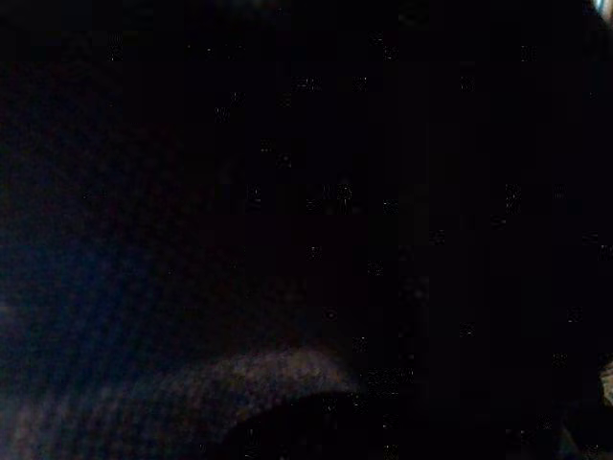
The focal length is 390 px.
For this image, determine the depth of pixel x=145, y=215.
About 70 millimeters.
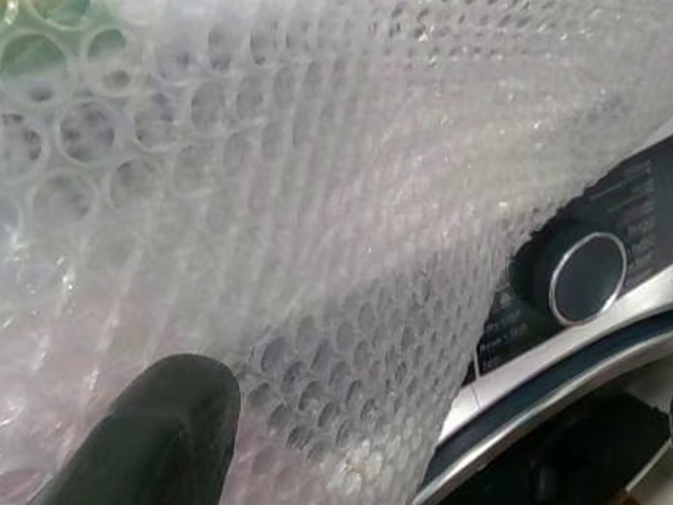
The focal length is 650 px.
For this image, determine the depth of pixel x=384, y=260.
About 179 millimeters.
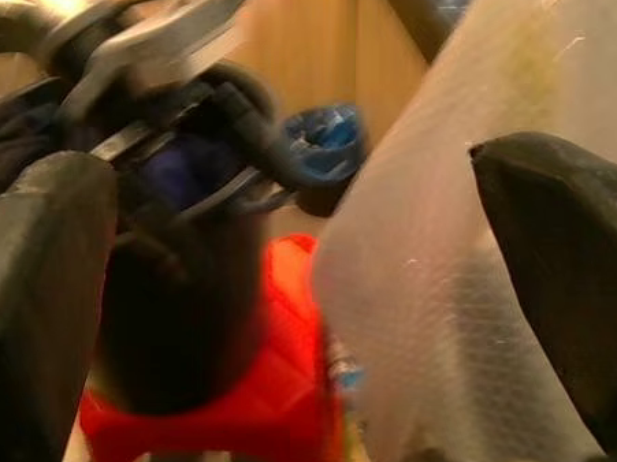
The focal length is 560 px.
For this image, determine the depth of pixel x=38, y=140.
About 349 millimeters.
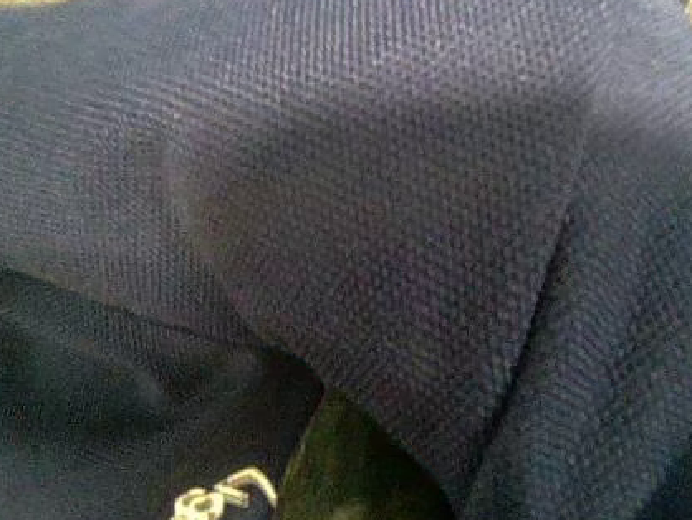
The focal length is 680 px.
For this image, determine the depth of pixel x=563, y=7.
About 58 millimeters.
